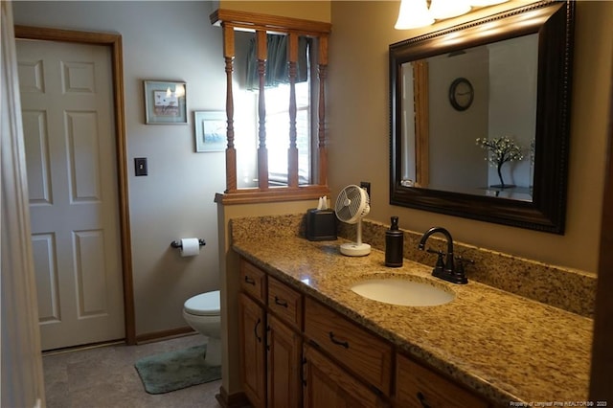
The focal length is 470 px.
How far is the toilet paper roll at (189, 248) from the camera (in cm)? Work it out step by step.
Edge pixels: (181, 247), (199, 247)
Physical size ≈ 13.1 cm
Size in pixels = 199 - 181 = 18 px
Depth = focal length × physical size / size in pixels = 470 × 13.1 / 18 = 342.1 cm
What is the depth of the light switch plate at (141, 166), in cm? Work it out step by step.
Edge pixels: (140, 157), (140, 176)
Physical size ≈ 12.8 cm
Size in pixels = 176 - 157 = 19 px
Depth = focal length × physical size / size in pixels = 470 × 12.8 / 19 = 316.6 cm
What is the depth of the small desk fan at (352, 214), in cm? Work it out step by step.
Edge pixels: (351, 184), (353, 256)
Physical size ≈ 31.9 cm
Size in pixels = √((353 - 351)² + (256 - 184)²) = 72 px
Depth = focal length × physical size / size in pixels = 470 × 31.9 / 72 = 208.2 cm
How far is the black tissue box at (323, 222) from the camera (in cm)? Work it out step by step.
Edge pixels: (321, 208), (321, 241)
Physical size ≈ 16.3 cm
Size in pixels = 241 - 208 = 33 px
Depth = focal length × physical size / size in pixels = 470 × 16.3 / 33 = 232.2 cm
